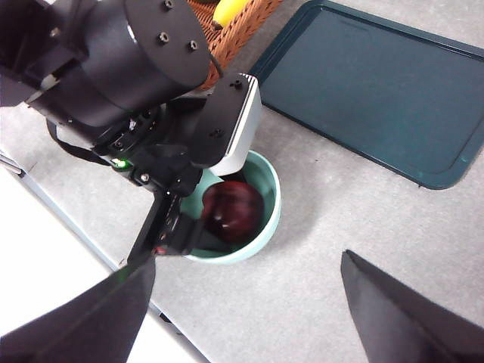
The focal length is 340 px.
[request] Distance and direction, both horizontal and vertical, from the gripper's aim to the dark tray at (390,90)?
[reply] right: 15.5 cm; up: 2.9 cm
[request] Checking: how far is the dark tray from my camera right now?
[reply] approximately 37.4 cm
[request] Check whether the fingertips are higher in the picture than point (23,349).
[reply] yes
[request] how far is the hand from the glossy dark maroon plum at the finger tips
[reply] approximately 18.2 cm
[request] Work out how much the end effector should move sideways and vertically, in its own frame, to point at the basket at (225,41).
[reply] left: 2.6 cm; up: 7.8 cm
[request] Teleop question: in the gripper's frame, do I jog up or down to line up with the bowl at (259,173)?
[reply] down
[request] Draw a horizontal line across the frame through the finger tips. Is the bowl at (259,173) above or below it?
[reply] above
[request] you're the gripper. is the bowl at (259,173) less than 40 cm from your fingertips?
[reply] yes
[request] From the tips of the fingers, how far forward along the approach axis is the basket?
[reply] approximately 32.0 cm
